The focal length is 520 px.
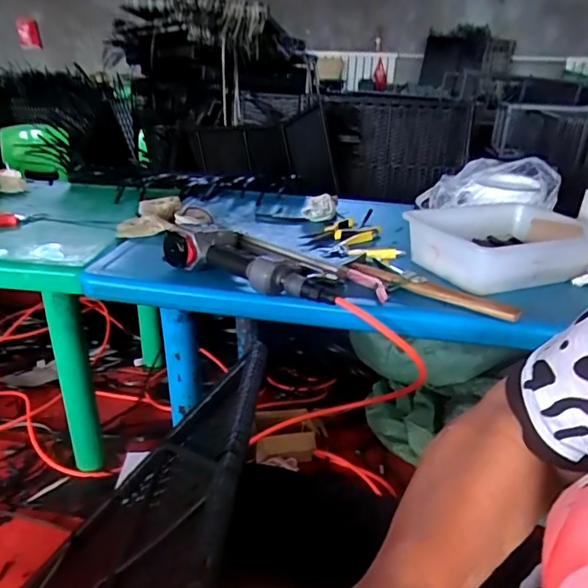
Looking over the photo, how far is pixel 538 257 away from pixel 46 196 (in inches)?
41.05

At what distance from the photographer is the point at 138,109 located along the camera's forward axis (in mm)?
2133

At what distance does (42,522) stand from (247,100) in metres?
1.959

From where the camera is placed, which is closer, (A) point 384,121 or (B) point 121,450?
(B) point 121,450

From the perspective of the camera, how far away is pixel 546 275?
796mm

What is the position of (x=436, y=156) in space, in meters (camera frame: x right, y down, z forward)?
(0.722, -0.693, 2.675)

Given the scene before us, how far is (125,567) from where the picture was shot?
1.535 feet

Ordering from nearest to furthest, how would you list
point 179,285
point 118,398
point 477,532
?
point 477,532 → point 179,285 → point 118,398

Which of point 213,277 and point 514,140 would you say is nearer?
point 213,277

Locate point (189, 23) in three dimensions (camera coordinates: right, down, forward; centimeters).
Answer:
(-44.1, -113.2, 221.0)

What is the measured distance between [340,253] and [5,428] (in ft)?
2.817

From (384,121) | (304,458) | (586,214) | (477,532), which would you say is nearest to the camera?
(477,532)

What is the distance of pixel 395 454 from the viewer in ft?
3.814

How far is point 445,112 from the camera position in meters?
2.687

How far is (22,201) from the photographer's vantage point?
1135mm

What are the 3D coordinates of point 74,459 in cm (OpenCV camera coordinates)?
(-46.8, 35.3, 107.7)

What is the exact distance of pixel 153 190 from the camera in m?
1.283

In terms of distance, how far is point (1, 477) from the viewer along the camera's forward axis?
3.414ft

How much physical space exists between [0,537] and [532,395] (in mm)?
964

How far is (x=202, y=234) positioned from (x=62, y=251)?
29.2 cm

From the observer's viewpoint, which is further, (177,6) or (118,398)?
(177,6)

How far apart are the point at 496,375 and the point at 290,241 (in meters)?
0.629

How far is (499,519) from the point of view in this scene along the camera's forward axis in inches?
11.41
